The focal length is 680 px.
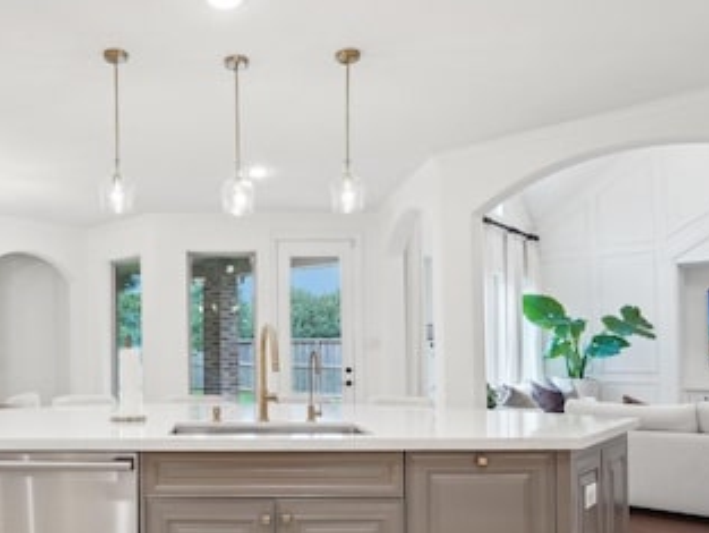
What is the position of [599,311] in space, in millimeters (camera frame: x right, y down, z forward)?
(2982, 627, 9182)

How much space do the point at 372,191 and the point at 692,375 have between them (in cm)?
471

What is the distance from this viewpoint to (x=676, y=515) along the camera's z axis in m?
4.97

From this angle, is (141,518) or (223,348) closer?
(141,518)

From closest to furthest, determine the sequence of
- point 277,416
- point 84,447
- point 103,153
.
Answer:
point 84,447 < point 277,416 < point 103,153

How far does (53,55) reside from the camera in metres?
3.27

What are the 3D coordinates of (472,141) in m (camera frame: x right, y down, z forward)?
(0.77, -0.84, 5.09)

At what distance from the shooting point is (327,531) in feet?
7.16

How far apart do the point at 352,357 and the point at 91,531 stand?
5138 mm

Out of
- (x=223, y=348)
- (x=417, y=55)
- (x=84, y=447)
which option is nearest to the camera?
(x=84, y=447)

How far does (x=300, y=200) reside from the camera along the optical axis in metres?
6.71

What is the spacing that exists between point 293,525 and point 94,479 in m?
0.68

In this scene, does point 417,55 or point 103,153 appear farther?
point 103,153

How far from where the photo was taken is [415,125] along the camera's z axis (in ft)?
15.5

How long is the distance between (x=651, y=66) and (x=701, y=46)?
0.25 metres

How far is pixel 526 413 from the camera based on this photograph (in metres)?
3.13

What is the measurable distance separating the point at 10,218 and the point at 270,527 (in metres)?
5.80

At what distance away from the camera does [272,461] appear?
2.17m

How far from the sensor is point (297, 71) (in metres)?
3.73

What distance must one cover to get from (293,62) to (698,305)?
6.83m

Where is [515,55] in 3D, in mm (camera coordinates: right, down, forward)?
(754, -1016, 3714)

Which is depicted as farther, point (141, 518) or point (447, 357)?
point (447, 357)

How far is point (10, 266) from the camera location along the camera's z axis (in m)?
7.60
